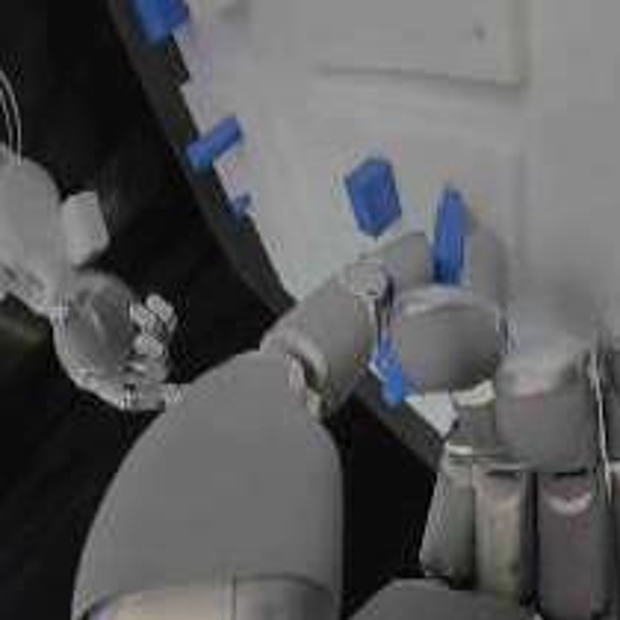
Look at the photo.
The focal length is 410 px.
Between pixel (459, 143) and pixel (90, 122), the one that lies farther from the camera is pixel (90, 122).
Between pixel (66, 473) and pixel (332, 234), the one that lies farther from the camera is pixel (66, 473).
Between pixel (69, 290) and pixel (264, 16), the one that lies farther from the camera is pixel (69, 290).
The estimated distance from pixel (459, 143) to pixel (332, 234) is 14.2 cm.
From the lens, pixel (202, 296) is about 94.2 cm away.
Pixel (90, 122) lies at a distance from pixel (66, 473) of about 68.0 cm.
